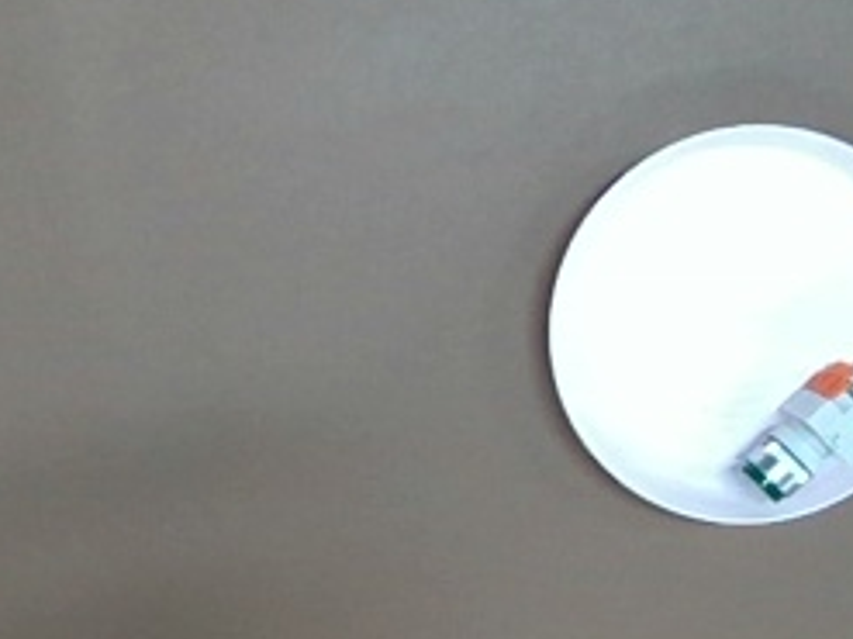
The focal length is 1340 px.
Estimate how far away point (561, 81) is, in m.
0.621
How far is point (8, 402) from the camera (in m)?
0.655
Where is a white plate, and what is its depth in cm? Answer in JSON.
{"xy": [758, 253], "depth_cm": 62.3}
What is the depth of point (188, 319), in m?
0.645
